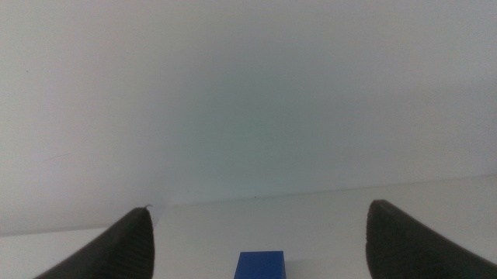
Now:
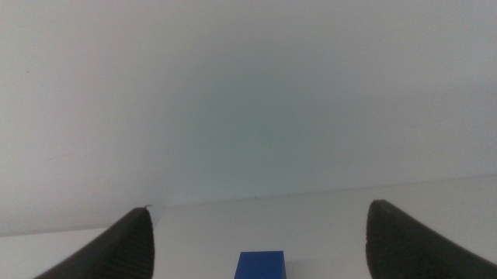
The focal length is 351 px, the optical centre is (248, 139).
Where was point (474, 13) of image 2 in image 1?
[474, 12]
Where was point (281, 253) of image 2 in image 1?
[281, 253]
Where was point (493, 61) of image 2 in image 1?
[494, 60]
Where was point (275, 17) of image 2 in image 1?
[275, 16]
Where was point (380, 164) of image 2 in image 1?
[380, 164]
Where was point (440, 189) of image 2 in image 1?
[441, 189]
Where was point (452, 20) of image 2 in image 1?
[453, 19]
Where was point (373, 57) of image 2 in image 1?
[373, 56]
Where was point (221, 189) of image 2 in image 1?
[221, 189]
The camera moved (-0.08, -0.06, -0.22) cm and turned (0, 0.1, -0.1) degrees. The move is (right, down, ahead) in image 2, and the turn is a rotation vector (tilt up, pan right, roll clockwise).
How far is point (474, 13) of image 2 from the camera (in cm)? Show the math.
In image 1: (474, 12)
Lens distortion: small
With the camera's turn undone = (474, 12) rotated by (0, -0.1, 0.1) degrees = (473, 13)
Shift in x = 473 − 474 = -1 px, too small to triangulate
Depth by eye ≈ 55.0 cm
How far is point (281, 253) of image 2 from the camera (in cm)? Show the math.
In image 1: (281, 253)
Lens distortion: small
With the camera's turn undone = (281, 253) rotated by (0, -0.1, 0.1) degrees = (280, 253)
Shift in x = 280 − 281 = -1 px, too small to triangulate
Depth by eye ≈ 39.7 cm
